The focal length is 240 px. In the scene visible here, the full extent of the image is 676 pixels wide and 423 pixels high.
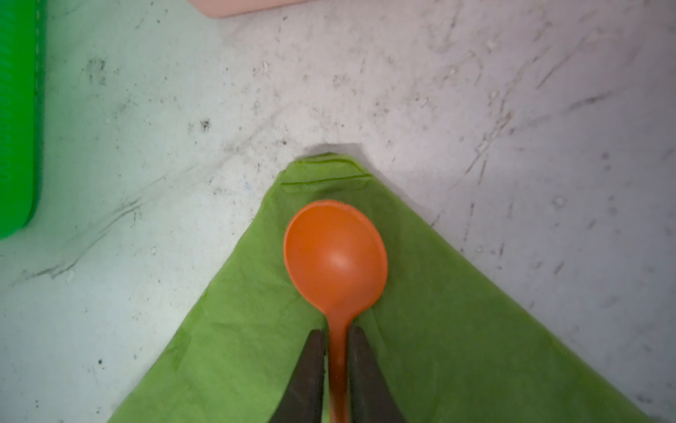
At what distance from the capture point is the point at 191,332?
0.118 meters

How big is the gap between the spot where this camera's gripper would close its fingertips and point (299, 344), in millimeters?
17

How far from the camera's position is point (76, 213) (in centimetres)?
15.4

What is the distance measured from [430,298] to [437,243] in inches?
0.75

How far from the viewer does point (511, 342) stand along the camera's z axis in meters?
0.080

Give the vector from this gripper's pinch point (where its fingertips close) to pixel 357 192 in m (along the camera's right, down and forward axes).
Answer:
(0.010, -0.055, 0.003)

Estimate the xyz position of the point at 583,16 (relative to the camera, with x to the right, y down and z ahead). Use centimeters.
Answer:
(8.5, -6.0, 8.0)

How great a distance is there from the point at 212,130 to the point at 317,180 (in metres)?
0.067

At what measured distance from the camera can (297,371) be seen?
7.1cm

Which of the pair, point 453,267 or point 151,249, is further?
point 151,249

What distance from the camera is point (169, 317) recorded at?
0.130m

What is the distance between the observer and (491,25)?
0.289 feet

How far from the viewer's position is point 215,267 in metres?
0.121

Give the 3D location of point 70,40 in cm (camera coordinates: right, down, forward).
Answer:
(-17.9, -10.4, 16.0)

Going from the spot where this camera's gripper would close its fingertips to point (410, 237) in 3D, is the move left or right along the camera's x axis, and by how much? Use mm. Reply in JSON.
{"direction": "right", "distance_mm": 30}

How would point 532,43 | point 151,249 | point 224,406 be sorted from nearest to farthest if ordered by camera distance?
point 532,43 < point 224,406 < point 151,249

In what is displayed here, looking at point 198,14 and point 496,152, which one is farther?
point 198,14

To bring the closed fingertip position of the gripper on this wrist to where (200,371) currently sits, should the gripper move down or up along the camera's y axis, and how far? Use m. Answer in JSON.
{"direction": "down", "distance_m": 0.027}

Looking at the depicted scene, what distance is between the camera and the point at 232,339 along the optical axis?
0.113 m

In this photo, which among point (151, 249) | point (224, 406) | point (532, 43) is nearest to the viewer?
point (532, 43)

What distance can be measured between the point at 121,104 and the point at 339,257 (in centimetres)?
16.1

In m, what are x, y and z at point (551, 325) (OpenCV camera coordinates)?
(0.074, 0.039, 0.081)

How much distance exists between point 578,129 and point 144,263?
0.677 feet

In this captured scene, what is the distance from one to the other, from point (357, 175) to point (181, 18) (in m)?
0.132

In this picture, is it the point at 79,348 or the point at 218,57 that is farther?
the point at 79,348

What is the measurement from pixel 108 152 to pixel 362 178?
160mm

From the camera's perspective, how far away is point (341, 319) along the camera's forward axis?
3.56 inches
